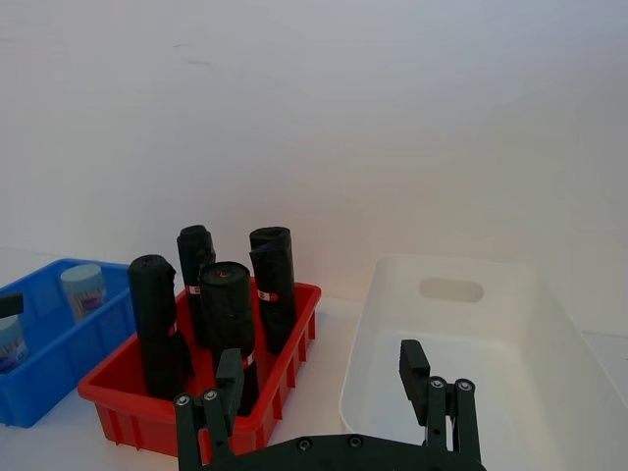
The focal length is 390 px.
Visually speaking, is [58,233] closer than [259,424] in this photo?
No

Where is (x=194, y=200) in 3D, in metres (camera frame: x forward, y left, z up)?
(0.630, 0.192, 0.058)

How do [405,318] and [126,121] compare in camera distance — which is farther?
[126,121]

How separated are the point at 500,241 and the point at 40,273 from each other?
25.51 inches

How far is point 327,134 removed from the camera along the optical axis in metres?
0.53

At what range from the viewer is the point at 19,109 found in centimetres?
65.7

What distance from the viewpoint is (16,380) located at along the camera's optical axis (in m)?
0.36

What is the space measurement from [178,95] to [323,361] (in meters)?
0.43

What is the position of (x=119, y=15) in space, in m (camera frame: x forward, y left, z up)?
(0.552, 0.279, 0.319)

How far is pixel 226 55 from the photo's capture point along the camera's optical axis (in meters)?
0.53

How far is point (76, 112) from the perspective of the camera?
629 millimetres

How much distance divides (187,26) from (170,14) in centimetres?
3.1

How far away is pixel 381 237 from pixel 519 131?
0.22m

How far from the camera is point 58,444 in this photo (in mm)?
372

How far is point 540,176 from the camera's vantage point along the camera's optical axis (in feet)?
1.55

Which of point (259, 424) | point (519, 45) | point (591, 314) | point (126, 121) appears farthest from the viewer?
point (126, 121)

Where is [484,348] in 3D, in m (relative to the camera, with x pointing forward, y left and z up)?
(0.485, -0.217, -0.143)

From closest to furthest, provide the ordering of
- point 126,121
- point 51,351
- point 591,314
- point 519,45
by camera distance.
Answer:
point 51,351 < point 519,45 < point 591,314 < point 126,121

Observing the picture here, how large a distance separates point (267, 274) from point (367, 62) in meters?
0.29

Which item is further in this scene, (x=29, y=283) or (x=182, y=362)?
(x=29, y=283)

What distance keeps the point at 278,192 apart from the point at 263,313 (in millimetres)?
197

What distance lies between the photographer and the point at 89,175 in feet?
2.20

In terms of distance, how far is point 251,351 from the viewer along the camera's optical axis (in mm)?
372
